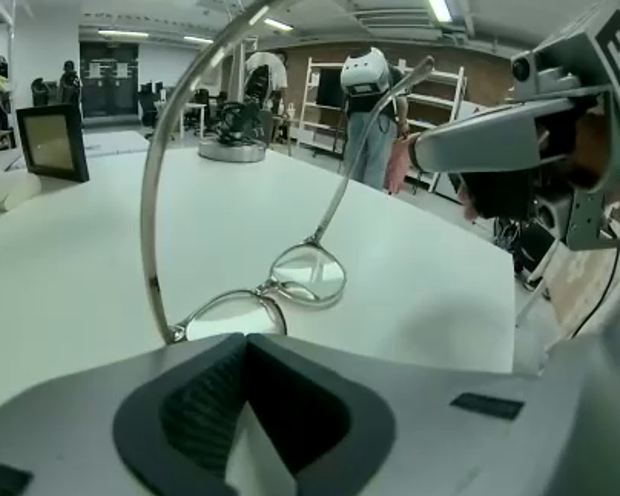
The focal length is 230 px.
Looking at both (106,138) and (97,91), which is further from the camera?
(97,91)

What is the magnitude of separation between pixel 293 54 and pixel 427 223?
5.52 metres

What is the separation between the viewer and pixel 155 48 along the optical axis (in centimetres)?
302.4

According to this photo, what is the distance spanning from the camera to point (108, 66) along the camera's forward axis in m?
2.63

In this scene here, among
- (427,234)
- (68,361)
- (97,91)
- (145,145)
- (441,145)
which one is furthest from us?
(97,91)

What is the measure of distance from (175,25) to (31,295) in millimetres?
5939

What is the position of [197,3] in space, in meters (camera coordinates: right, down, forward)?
(-1.626, -4.221, 2.358)

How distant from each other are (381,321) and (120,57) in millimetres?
5987

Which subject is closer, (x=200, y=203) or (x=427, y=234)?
(x=200, y=203)

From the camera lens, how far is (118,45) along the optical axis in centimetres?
254.4

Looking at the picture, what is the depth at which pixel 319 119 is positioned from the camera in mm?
4129

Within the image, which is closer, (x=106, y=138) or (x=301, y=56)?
(x=106, y=138)

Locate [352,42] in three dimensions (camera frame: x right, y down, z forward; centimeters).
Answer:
(108.9, -387.8, 360.9)

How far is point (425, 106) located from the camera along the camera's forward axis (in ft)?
11.75

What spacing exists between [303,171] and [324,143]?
426.5cm

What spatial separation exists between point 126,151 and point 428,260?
1.04 m

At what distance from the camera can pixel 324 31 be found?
3.69 metres

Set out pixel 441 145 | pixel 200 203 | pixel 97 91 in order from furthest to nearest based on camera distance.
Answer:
1. pixel 97 91
2. pixel 200 203
3. pixel 441 145

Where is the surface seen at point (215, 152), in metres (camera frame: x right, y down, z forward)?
(-0.172, -0.180, 0.386)

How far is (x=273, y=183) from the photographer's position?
340mm

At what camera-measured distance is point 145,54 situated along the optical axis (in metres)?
2.96

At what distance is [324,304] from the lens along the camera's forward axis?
0.522 feet

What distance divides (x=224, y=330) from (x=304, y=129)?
4.80 metres
